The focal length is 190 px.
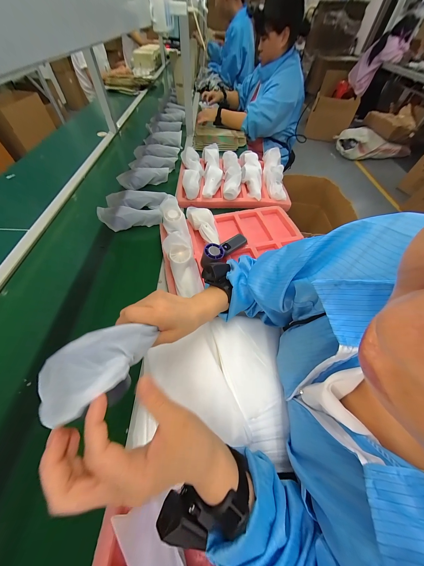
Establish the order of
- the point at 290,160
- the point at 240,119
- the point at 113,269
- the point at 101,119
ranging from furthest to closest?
the point at 101,119, the point at 290,160, the point at 240,119, the point at 113,269

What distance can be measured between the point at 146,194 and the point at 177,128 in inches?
25.97

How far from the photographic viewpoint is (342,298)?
187mm

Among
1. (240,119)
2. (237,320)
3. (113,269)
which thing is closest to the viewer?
(237,320)

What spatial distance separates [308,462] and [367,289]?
0.234m

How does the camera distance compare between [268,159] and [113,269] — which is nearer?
[113,269]

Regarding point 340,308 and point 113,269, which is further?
point 113,269

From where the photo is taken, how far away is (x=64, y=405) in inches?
5.70

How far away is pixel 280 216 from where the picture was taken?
651 mm

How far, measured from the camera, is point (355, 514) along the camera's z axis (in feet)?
0.530

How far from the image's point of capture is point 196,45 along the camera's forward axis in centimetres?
143.7

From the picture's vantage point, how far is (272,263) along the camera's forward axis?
312 mm

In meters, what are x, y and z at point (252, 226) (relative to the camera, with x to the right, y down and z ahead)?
(0.132, -0.185, 0.615)

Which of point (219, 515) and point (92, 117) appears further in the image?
point (92, 117)

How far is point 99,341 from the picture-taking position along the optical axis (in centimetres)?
17.1

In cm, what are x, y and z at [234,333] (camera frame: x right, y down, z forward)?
(4.7, 10.7, 39.3)

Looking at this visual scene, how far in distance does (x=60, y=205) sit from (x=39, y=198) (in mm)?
262

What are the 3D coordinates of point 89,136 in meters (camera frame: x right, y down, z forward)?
(-0.988, -1.184, 1.510)

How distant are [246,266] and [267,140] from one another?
3.712ft

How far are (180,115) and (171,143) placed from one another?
0.314m

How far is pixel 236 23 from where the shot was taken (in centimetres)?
125.3

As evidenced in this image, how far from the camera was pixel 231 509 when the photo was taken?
182 millimetres

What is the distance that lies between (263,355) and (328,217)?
131.0cm
